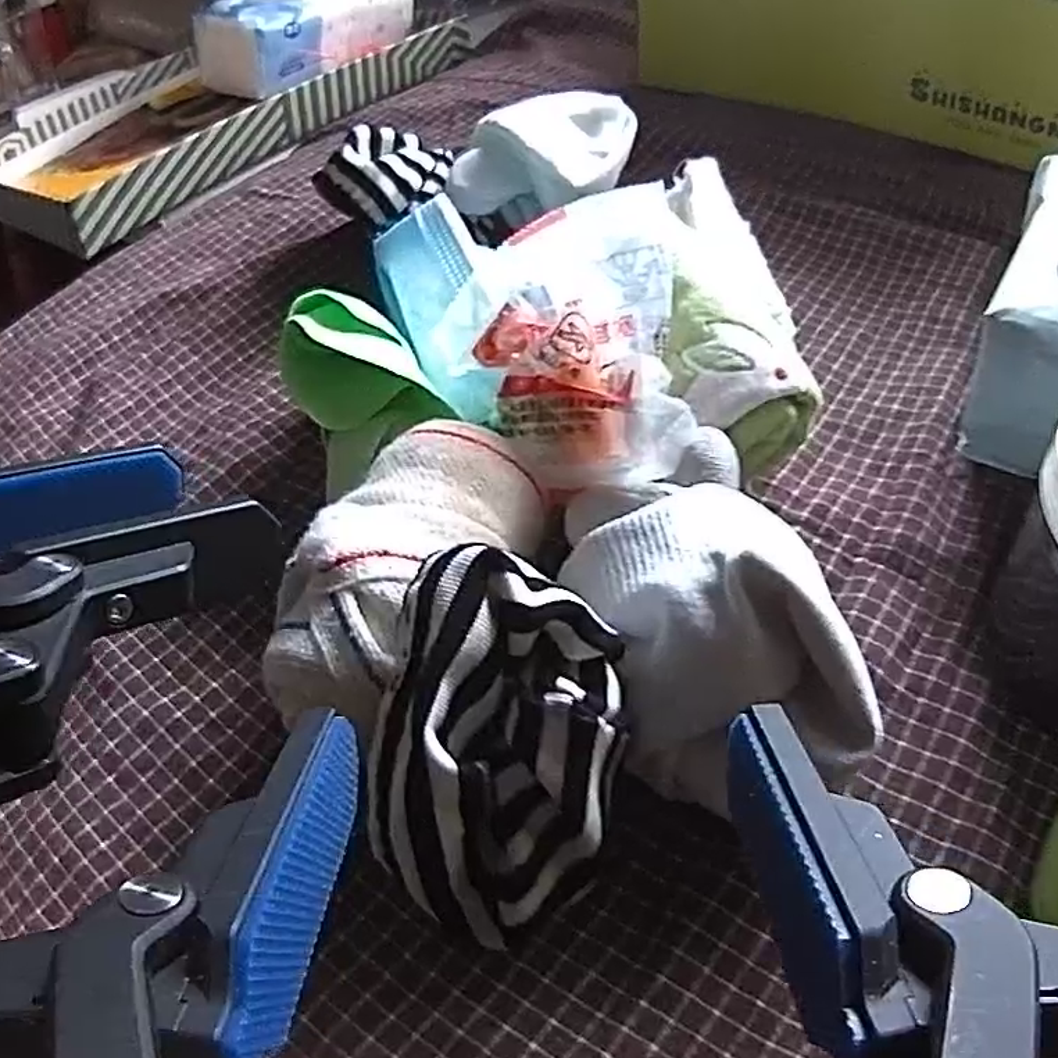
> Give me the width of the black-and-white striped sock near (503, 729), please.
46 mm.
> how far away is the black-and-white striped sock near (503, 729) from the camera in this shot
155 mm.
